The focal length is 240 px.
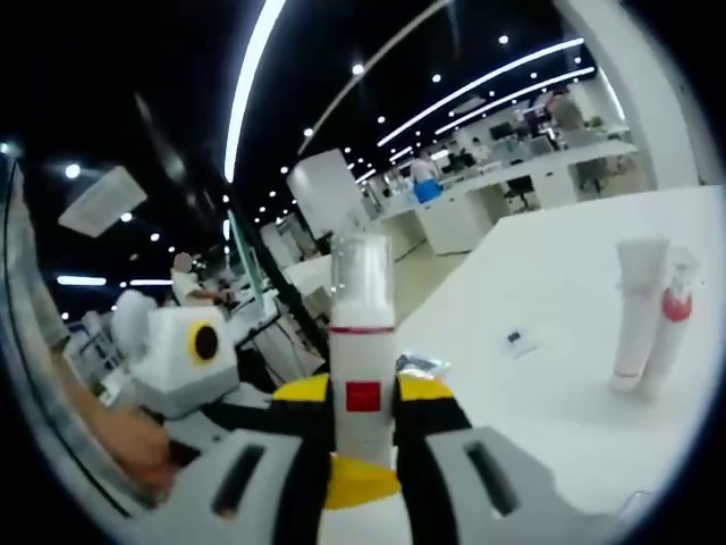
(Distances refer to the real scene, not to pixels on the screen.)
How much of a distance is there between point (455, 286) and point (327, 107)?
11.642 ft

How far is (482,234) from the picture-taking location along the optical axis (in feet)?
7.974

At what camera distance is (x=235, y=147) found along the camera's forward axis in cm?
235.4

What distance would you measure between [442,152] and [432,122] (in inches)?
32.44

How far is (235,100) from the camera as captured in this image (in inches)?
60.91

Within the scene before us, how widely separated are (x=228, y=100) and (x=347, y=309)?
2.982 m

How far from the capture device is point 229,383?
5.25 inches

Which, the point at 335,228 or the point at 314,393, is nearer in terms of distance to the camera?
the point at 314,393

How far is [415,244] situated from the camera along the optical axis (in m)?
3.864

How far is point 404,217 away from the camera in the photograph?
3748 mm

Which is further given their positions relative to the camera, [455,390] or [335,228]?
[335,228]

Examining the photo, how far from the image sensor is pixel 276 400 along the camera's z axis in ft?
0.255

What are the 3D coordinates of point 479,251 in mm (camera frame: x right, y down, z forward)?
(388, -65, 728)

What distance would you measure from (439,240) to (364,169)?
287.5cm

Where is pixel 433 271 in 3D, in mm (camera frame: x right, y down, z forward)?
(823, 10, 2694)

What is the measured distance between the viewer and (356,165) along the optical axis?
15.879 feet

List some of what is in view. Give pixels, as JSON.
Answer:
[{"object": "white tube", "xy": [638, 312]}, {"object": "red-capped bottle", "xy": [673, 329]}]

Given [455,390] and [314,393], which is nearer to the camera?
[314,393]
